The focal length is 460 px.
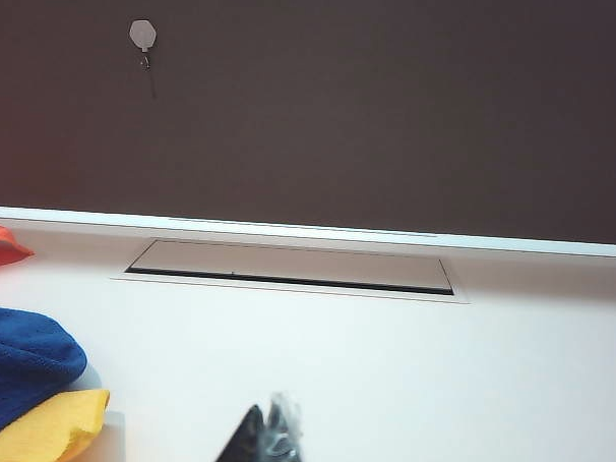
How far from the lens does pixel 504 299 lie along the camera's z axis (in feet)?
1.672

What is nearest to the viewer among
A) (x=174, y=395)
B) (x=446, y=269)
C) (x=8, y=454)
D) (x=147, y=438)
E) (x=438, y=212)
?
(x=8, y=454)

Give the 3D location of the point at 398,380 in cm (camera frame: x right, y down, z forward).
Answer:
(7.5, 12.2, 37.8)

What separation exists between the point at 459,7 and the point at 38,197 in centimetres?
59.2

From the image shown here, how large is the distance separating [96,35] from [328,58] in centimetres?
27.8

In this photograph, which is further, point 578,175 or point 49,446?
point 578,175

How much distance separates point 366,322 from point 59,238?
42.4cm

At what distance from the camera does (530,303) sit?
502 mm

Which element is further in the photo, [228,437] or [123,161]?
[123,161]

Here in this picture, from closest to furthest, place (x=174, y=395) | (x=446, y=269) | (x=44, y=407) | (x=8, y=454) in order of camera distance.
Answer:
(x=8, y=454) < (x=44, y=407) < (x=174, y=395) < (x=446, y=269)

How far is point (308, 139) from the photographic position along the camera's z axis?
586 mm

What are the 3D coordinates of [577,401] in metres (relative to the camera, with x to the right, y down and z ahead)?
(0.213, 0.134, 0.364)

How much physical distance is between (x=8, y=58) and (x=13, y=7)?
61 millimetres

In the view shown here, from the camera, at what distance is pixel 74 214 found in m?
0.672

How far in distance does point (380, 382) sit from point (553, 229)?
0.375 meters

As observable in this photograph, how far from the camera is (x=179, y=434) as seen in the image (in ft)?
1.045

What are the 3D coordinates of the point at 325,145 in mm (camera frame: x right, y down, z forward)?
(23, -109, 587)

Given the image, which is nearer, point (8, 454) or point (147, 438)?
point (8, 454)

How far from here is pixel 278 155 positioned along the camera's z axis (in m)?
0.597

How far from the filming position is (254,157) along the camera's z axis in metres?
0.600

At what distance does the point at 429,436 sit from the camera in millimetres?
326

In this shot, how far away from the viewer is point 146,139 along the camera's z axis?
0.601 metres

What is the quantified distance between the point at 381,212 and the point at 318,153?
0.116 metres
